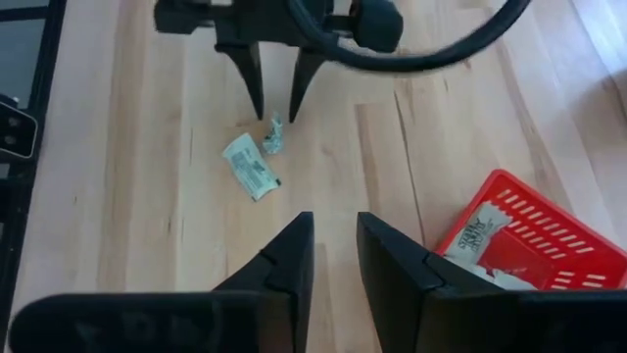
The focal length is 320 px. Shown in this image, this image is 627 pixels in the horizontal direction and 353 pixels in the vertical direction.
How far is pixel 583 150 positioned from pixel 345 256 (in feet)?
0.831

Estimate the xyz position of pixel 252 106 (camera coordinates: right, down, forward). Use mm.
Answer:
(-61, -70, 325)

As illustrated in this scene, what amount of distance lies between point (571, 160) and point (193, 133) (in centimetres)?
36.8

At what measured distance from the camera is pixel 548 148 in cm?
30.7

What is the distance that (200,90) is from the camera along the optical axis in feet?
1.088

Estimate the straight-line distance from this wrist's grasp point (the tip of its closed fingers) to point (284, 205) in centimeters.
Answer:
18.8

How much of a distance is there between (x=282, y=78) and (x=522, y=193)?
24.2 cm

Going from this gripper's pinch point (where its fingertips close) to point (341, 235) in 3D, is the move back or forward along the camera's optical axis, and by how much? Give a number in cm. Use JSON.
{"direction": "forward", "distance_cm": 17.6}

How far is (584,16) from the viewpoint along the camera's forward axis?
0.355 metres

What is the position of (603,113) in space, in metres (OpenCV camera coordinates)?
(0.293, -0.062, 0.318)

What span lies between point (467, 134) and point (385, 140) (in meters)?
0.082

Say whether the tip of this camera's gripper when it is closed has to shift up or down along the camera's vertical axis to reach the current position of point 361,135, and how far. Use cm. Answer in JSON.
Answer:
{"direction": "up", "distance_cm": 5.7}

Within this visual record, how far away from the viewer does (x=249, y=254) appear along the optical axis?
0.921 feet

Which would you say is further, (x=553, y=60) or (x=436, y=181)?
(x=553, y=60)

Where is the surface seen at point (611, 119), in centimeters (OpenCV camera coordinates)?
(29.8, -5.6, 31.6)

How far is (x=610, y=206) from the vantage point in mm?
289

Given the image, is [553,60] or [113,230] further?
[553,60]

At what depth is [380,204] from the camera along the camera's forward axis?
0.960 ft

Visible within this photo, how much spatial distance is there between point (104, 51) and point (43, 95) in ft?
0.251

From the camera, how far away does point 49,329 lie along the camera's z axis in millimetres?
35

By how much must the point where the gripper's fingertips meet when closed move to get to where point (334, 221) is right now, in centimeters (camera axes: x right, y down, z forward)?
(0.9, 2.2, 18.0)

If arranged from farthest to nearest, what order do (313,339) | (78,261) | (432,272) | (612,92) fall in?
(612,92), (78,261), (313,339), (432,272)

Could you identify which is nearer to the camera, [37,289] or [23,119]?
[37,289]

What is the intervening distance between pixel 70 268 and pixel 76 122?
0.146 m

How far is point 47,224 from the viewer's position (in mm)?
291

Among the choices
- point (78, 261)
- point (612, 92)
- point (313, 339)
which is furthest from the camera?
point (612, 92)

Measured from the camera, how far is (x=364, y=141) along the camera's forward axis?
1.022 feet
